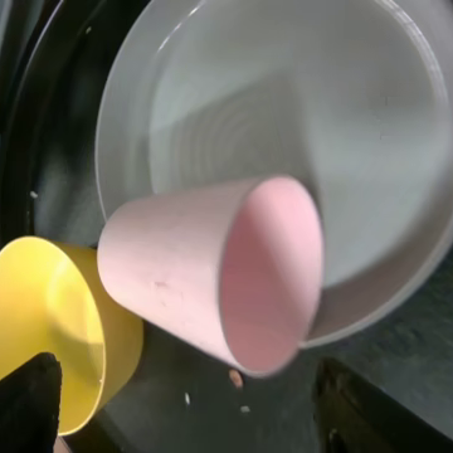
Quick check: width of the pink cup at x=213, y=277? In centimeters, please. A rough figure will do. Reply in plain English.
From the image, the width of the pink cup at x=213, y=277 is estimated at 7 centimeters.
